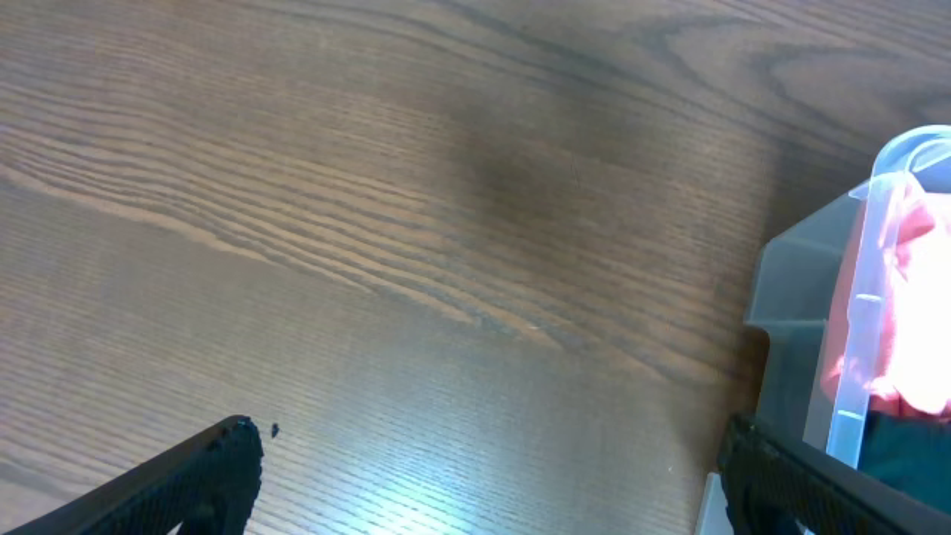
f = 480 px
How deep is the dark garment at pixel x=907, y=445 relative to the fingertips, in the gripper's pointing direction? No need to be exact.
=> 72mm
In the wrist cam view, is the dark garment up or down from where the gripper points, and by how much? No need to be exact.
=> 77mm down
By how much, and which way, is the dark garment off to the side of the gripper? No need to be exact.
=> 175mm right
